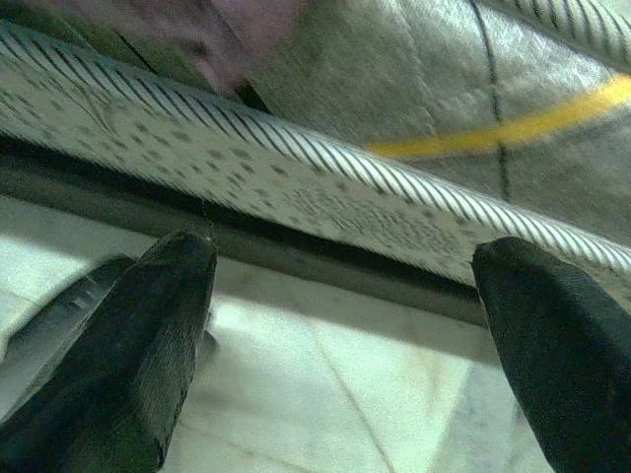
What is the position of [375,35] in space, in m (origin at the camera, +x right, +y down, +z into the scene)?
(0.019, -0.062, 0.126)

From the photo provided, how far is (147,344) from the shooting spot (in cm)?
6.1

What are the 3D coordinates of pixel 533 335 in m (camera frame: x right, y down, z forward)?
(0.041, 0.019, 0.075)

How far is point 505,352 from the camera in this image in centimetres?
8.6

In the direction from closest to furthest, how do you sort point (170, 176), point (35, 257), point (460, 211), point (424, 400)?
1. point (460, 211)
2. point (170, 176)
3. point (35, 257)
4. point (424, 400)

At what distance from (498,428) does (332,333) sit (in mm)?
291

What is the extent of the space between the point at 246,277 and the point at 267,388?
5.59 inches

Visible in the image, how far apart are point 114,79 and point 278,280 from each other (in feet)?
1.325

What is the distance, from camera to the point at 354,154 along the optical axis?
0.164 metres

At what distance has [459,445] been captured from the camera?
0.565 metres

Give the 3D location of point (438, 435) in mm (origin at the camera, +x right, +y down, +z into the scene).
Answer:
(171, 282, 556)

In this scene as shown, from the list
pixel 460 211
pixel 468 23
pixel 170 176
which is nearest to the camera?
pixel 468 23

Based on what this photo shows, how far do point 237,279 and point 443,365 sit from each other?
0.317 m

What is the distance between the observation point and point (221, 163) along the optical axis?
0.203 meters

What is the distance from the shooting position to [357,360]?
1.769ft

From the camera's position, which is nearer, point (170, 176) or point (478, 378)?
point (170, 176)

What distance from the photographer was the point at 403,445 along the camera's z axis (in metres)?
0.537

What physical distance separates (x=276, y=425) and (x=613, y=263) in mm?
428

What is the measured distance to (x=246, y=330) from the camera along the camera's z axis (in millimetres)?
510

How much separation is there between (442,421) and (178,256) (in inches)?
22.95

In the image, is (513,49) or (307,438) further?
(307,438)

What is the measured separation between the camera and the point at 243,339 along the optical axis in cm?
50.7

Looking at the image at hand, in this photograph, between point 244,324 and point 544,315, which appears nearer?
point 544,315
